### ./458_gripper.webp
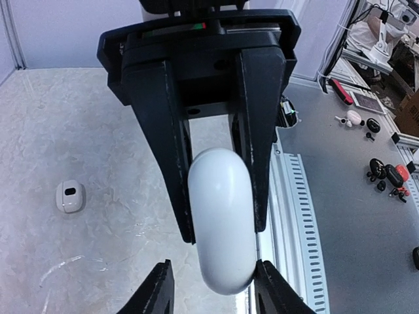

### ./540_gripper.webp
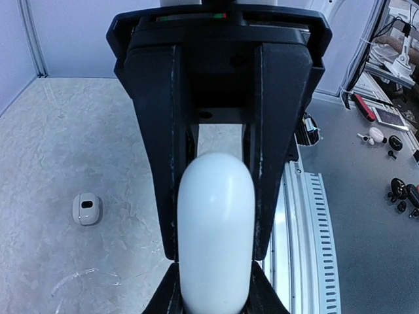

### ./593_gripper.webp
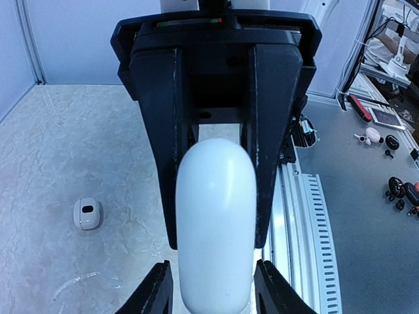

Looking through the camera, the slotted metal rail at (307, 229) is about 35.3cm away.
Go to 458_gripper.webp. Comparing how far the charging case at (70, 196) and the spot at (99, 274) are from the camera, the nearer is the spot at (99, 274).
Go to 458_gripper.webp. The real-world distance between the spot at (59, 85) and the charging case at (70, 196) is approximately 36.2cm.
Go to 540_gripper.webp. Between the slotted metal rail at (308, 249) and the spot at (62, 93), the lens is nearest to the slotted metal rail at (308, 249).
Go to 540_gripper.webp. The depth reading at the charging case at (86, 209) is 31.5cm.
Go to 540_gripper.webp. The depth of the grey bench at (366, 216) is 37.0cm.
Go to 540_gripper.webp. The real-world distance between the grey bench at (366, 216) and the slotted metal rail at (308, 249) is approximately 15.9cm.
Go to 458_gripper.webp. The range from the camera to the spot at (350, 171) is 44.8cm.
